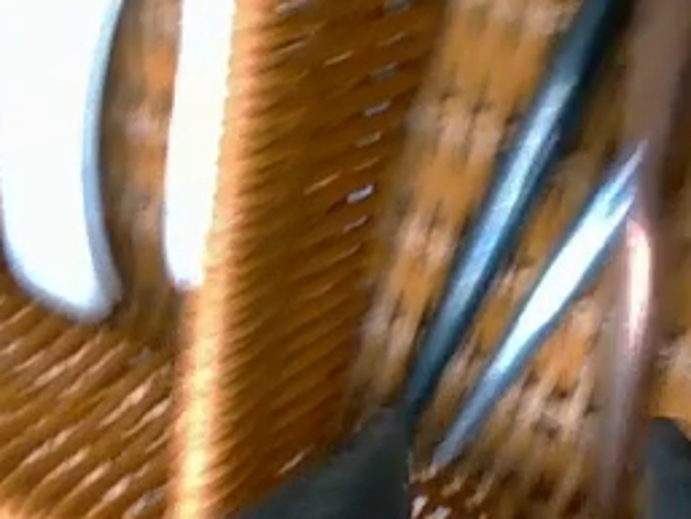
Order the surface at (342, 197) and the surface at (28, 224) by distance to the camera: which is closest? the surface at (342, 197)
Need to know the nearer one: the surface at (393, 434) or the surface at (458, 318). the surface at (393, 434)
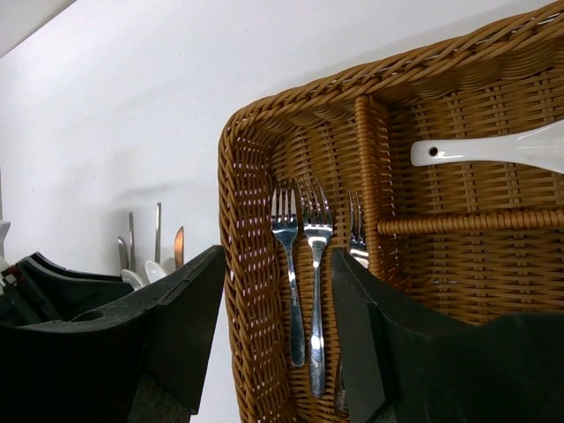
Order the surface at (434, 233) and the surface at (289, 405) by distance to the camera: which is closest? the surface at (434, 233)
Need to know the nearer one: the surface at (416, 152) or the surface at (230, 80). the surface at (416, 152)
